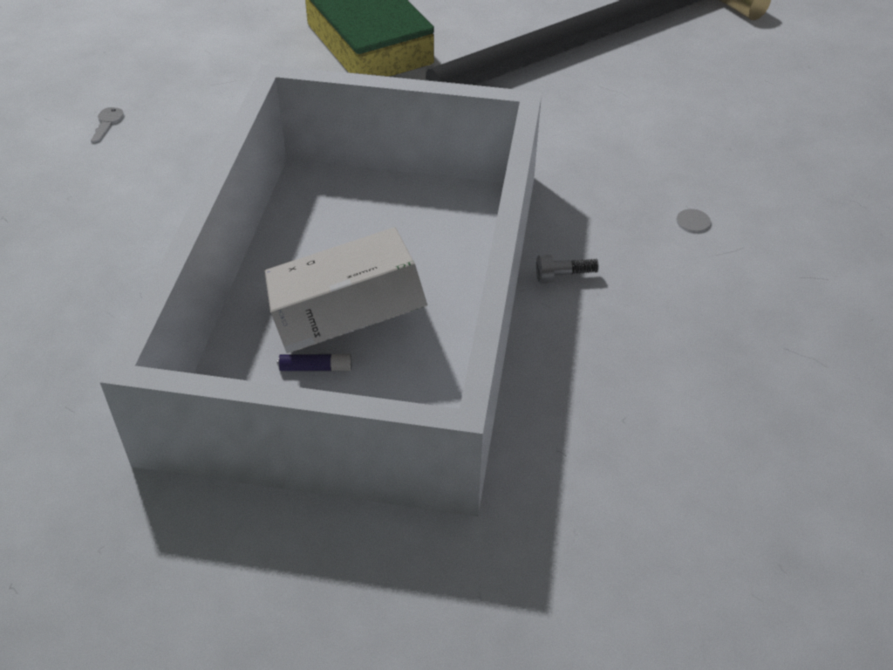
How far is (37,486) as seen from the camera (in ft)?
1.90

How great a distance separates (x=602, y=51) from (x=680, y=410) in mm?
395

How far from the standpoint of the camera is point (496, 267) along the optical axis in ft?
1.95

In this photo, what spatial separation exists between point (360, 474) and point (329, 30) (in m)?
0.46

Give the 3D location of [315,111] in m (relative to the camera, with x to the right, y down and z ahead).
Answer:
(-0.094, -0.161, 0.739)

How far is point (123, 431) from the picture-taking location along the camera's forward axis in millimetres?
562

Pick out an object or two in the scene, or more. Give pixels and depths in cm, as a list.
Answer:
- key (106, 121): 80.7 cm
- bolt (562, 267): 68.3 cm

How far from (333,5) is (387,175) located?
0.642 ft

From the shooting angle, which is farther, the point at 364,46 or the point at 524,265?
the point at 364,46

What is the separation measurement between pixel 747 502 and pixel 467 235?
0.874ft

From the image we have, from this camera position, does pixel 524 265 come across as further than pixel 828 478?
Yes

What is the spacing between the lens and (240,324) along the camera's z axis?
66.0 cm

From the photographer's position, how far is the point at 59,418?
61.0cm

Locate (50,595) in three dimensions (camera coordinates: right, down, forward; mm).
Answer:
(-205, 135, 532)

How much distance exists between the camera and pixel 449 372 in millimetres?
633

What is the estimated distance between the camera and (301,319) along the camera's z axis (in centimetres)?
60.0

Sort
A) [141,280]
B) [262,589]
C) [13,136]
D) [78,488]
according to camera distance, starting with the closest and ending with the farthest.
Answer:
[262,589] → [78,488] → [141,280] → [13,136]

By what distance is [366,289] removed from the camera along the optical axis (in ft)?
1.97
